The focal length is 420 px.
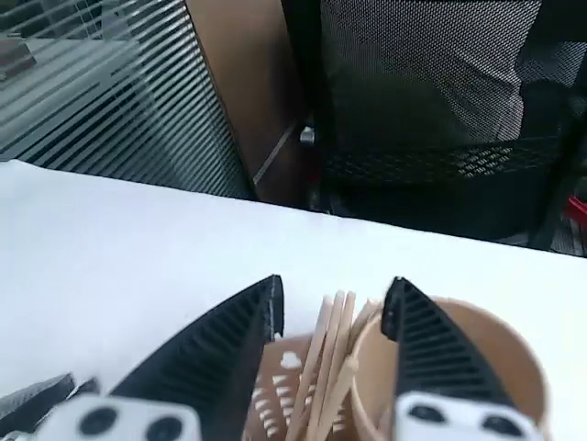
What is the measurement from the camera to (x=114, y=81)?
33.05 inches

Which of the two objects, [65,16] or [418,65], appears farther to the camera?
[65,16]

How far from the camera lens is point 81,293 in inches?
17.60

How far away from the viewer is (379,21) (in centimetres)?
55.6

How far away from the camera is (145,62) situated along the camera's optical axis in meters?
0.89

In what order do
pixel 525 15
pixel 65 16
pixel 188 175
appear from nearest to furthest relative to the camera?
pixel 525 15 → pixel 65 16 → pixel 188 175

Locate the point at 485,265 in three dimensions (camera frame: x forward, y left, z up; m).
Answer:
(0.409, -0.192, -0.050)

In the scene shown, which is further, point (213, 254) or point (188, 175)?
point (188, 175)

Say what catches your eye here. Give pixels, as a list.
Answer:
- upright wooden chopsticks (332,344)
- paper cup (502,351)

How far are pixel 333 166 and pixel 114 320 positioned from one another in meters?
0.44

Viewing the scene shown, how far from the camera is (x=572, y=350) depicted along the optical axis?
13.44 inches

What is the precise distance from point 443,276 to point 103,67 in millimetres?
739

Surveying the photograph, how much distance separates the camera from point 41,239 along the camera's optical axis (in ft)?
1.69

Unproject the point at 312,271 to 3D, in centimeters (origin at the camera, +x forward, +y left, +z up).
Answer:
(43.0, -2.5, -5.9)

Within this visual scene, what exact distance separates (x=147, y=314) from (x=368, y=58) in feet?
1.45

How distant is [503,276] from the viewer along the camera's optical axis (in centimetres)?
39.8

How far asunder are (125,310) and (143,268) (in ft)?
0.17

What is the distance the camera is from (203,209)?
516mm
